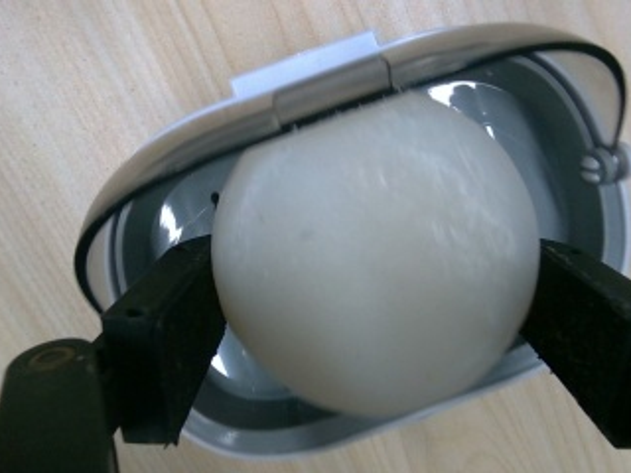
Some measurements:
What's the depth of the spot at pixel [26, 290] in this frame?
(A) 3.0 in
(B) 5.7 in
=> B
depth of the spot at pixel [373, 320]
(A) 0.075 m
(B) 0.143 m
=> A
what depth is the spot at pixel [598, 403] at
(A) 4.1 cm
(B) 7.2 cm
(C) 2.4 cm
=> B
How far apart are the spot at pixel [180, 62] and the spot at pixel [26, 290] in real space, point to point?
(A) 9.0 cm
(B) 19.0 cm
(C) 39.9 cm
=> A
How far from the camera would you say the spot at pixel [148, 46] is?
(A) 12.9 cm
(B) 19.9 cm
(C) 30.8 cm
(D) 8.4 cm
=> A
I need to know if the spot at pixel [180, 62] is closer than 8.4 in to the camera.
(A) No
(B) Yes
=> B
